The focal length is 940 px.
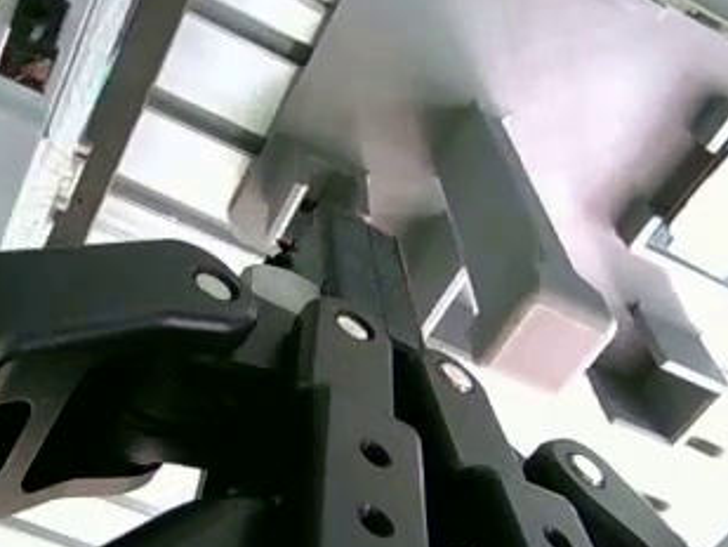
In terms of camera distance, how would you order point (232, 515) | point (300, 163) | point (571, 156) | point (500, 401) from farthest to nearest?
1. point (500, 401)
2. point (571, 156)
3. point (300, 163)
4. point (232, 515)

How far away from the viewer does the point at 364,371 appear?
0.364ft

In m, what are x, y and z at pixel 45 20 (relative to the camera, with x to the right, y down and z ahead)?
(-0.060, -0.048, 0.173)

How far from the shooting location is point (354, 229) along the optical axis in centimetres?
16.0

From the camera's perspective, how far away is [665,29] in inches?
13.82

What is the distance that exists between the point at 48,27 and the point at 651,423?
0.313 m

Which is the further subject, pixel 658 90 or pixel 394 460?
pixel 658 90

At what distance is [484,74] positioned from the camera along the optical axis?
355mm

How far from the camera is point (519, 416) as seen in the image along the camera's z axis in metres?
0.442

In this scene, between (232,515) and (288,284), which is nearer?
(232,515)

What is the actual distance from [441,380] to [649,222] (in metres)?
0.272

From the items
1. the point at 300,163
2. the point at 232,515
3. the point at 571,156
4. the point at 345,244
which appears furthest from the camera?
the point at 571,156

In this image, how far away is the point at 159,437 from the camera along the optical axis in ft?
0.355

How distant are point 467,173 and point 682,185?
97mm

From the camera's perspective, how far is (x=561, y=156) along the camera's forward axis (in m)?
0.373

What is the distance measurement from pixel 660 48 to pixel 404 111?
95 mm

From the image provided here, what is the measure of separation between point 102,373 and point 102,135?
0.254m

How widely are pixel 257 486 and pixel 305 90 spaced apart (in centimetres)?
26.4

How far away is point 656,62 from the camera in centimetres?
35.7

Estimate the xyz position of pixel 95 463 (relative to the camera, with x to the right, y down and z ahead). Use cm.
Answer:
(-3.1, 2.2, 10.5)

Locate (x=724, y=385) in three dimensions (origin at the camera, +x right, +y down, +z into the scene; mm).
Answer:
(142, 45, 383)

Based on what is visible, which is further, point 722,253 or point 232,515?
point 722,253

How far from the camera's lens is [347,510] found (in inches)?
3.21
